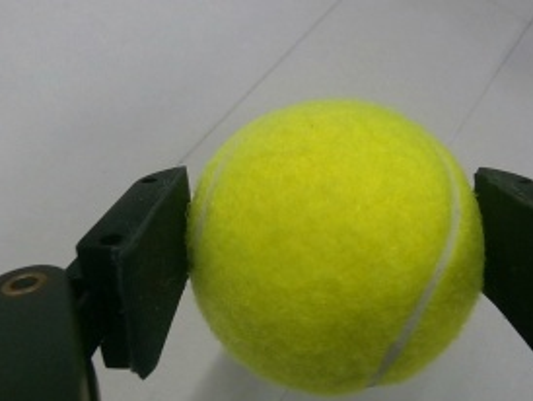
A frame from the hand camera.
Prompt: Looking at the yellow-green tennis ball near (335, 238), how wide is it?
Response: 6.8 cm

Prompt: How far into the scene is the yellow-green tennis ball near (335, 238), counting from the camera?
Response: 8.3 cm

